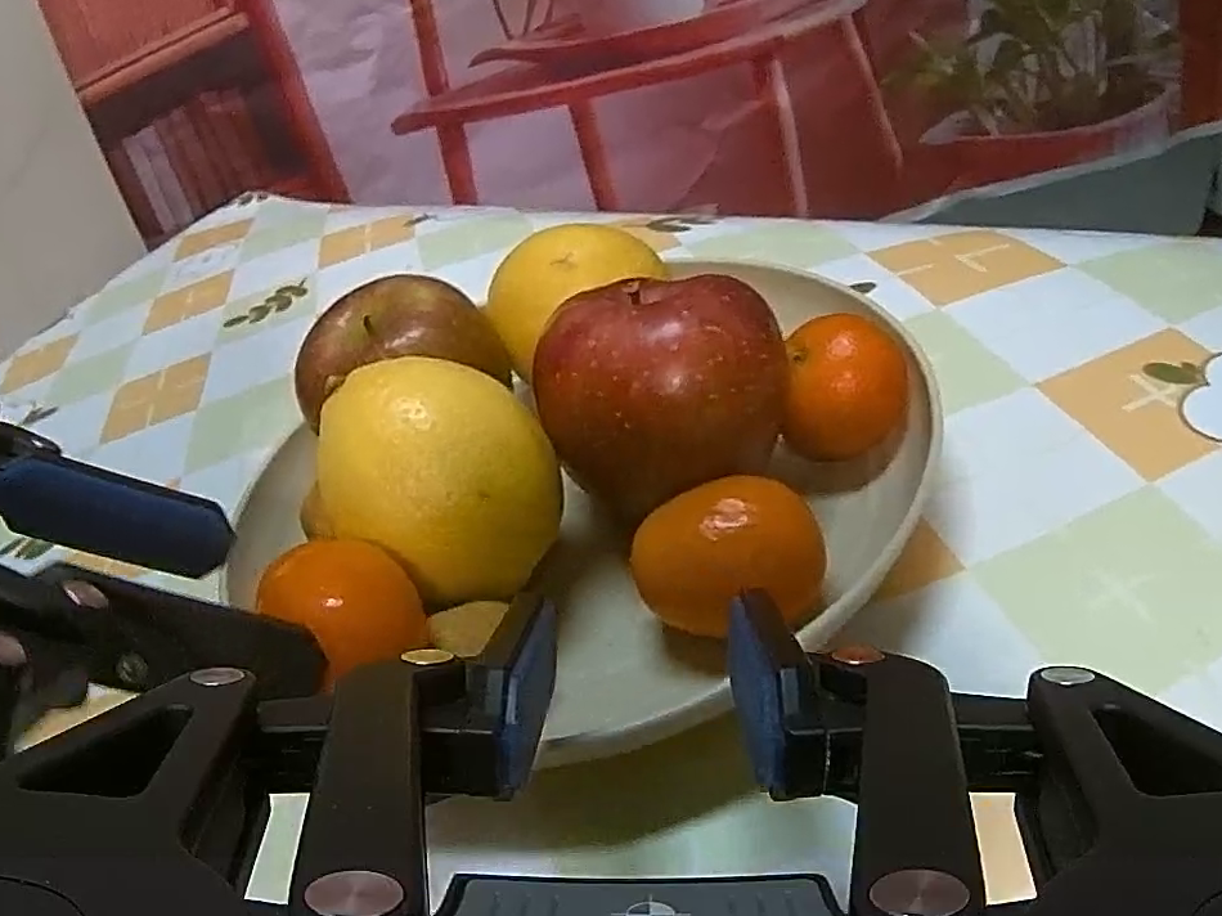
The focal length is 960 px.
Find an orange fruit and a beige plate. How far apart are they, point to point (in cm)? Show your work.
Orange fruit: at (729, 537), depth ≈ 19.6 cm
Beige plate: at (636, 682), depth ≈ 20.6 cm
Gap in the image plane ≈ 4.0 cm
Depth gap = 20.6 - 19.6 = 1.0 cm
Distance = sqrt(gap in the image plane^2 + depth gap^2) = sqrt(4.0^2 + 1.0^2) = 4.1 cm
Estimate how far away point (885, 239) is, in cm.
36.6
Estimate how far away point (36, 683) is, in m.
0.11
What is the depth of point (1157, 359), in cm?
25.6
